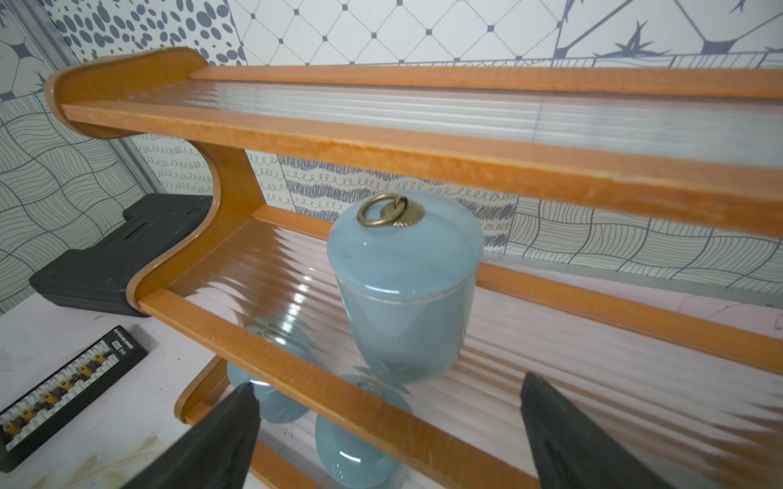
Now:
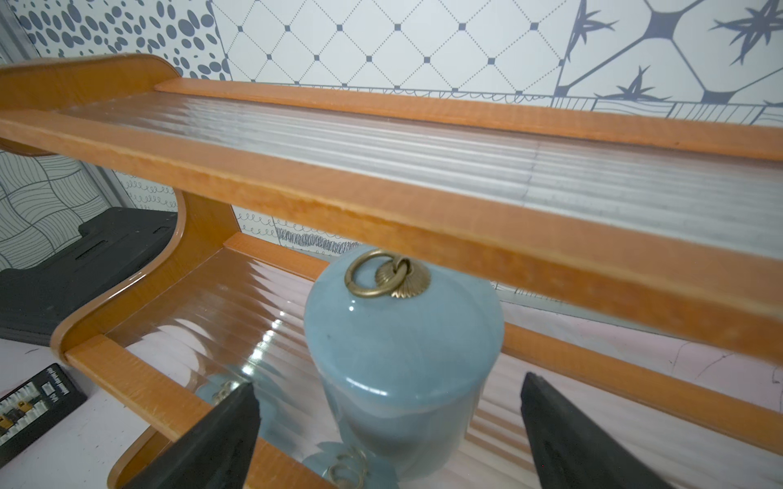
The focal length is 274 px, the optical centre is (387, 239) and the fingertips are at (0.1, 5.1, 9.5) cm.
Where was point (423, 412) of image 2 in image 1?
[418, 302]
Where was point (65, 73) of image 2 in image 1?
[122, 68]
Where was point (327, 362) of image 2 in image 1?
[347, 275]
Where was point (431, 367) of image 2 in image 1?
[424, 273]
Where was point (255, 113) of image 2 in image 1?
[275, 91]
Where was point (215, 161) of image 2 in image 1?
[257, 124]
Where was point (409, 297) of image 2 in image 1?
[407, 226]
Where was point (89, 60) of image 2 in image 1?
[138, 57]
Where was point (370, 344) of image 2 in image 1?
[379, 259]
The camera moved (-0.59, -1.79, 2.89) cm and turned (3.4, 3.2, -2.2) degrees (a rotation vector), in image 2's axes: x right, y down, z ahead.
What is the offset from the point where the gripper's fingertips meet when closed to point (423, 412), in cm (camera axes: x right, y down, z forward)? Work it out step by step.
Same point in image 1: (418, 302)
Lens distortion: small
Without the rotation = (418, 302) rotated by (-3.4, -3.2, 2.2) degrees = (400, 320)
Parallax in y = 320 - 412 = -92 px
Pixels from centre = 320 - 239 = 81 px
Depth = (focal length * move down - pixels from centre * move ahead) / parallax = (274 * (-1.79) - 81 * 2.89) / (-92) = (-490.46 - 234.09) / (-92) = -724.55 / (-92) = 7.9 cm
Right of the camera: about 1.0 cm
Down from the camera: about 4.6 cm
Offset = (right, down, depth) - fingertips = (1.0, 4.6, 7.9) - (0.1, 5.1, 9.5) = (0.9, -0.5, -1.6) cm
Would the fingertips close on that exact spot? maybe
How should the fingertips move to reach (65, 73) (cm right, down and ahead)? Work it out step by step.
Same point in image 1: (122, 68)
Lens distortion: small
Without the rotation = (122, 68) rotated by (-3.4, -3.2, 2.2) degrees = (108, 71)
Parallax in x = 108 - 65 = 43 px
Pixels from centre = 108 - 387 = -279 px
Depth = (focal length * move right - pixels from centre * move ahead) / parallax = (274 * (-0.59) - (-279) * 2.89) / 43 = (-161.66 - (-806.31)) / 43 = 644.65 / 43 = 15.0 cm
Right of the camera: about -17.7 cm
Down from the camera: about -8.5 cm
Offset = (right, down, depth) - fingertips = (-17.7, -8.5, 15.0) - (0.1, 5.1, 9.5) = (-17.8, -13.6, 5.5) cm
Would the fingertips close on that exact spot? no
